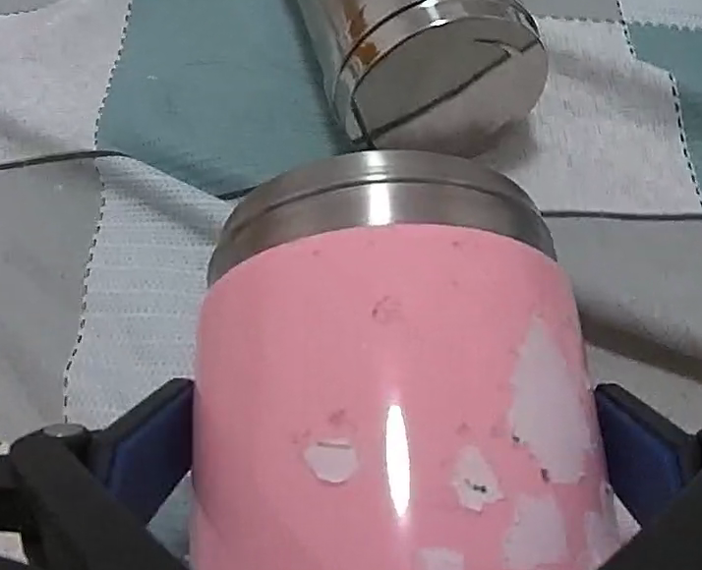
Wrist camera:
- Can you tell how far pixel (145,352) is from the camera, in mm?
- approximately 205 mm
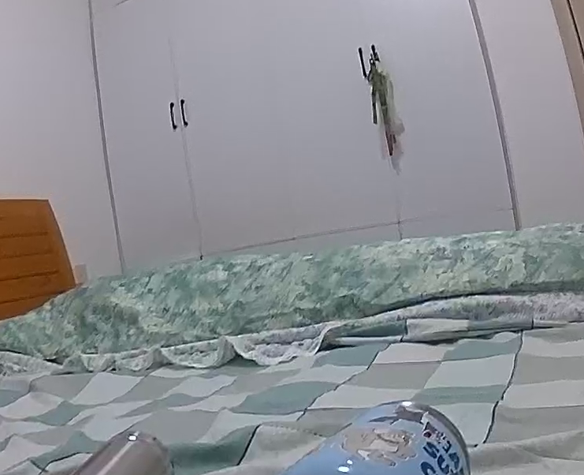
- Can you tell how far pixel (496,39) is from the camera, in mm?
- approximately 2076 mm
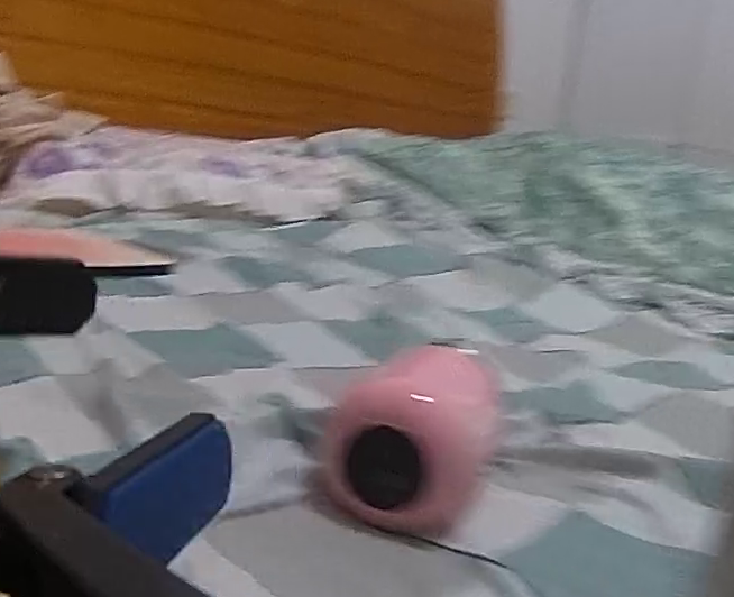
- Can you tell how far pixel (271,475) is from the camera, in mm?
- approximately 439 mm
